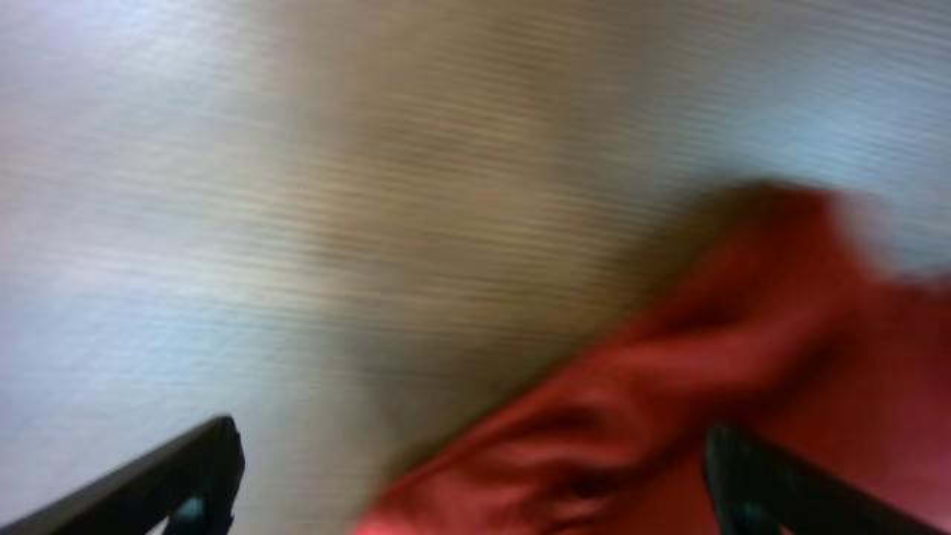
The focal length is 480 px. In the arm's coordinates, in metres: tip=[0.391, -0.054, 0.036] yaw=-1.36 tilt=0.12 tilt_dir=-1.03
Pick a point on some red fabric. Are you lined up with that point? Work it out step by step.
Red fabric: at (788, 347)
Spot straight below the gripper: (455, 319)
Gap right in the picture ≈ 0.095 m
Gap up in the picture ≈ -0.006 m
Picture right, in the arm's axes = (cos(yaw), sin(yaw)) = (cos(-1.36), sin(-1.36)) = (0.209, -0.978)
Picture up, in the arm's axes = (-sin(yaw), cos(yaw)) = (0.978, 0.209)
Move = gap right × picture right + gap up × picture up = 0.095 × (0.209, -0.978) + (-0.006) × (0.978, 0.209) = (0.014, -0.094) m
Goal = tip + move = (0.391, -0.054) + (0.014, -0.094) = (0.405, -0.148) m
Distance to move = √(0.014² + (-0.094)²) = 0.095 m
Lined up (within 0.02 m)? 0.095 ≥ 0.02, so no
